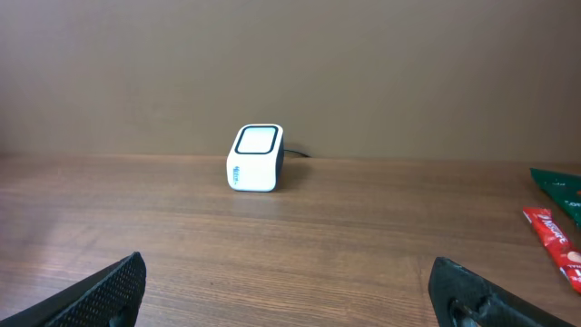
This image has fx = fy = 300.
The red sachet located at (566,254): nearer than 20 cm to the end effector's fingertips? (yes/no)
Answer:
no
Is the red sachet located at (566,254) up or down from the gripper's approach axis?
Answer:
down
